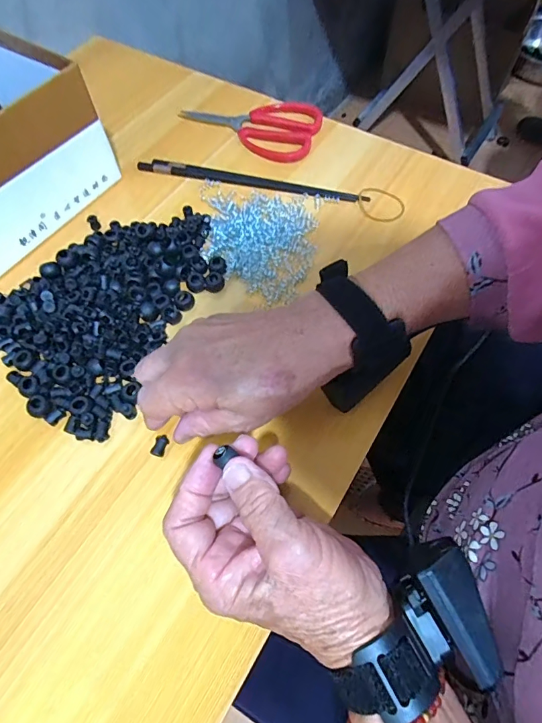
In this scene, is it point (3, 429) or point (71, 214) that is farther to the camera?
point (71, 214)

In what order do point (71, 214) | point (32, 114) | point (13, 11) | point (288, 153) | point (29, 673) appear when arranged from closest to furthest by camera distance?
point (29, 673) < point (32, 114) < point (71, 214) < point (288, 153) < point (13, 11)

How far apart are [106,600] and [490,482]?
287 mm

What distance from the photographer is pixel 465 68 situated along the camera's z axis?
3.890 ft

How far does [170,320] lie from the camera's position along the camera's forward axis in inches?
14.38

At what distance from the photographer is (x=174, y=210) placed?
1.409ft

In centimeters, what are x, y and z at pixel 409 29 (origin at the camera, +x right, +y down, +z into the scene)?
(41.2, -98.3, 125.9)

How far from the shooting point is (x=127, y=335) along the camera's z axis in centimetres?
34.7

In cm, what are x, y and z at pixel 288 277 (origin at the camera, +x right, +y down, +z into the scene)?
(1.7, -7.7, 38.9)

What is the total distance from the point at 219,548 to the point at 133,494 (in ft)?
0.345

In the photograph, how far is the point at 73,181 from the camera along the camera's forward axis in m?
0.421

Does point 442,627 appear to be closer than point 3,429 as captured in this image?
Yes

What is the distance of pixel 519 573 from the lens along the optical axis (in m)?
0.261

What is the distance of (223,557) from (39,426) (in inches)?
7.46

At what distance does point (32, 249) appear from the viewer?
41.4 cm

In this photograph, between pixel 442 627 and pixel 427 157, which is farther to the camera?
pixel 427 157

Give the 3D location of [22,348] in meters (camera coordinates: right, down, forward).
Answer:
(-0.203, -0.011, 0.352)

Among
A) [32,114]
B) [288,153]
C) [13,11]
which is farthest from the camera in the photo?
[13,11]

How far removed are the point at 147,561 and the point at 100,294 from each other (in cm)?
21.6

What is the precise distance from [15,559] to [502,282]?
1.176 feet

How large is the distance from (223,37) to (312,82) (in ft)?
1.603

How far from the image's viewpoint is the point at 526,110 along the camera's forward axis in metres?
1.318

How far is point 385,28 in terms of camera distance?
49.63 inches
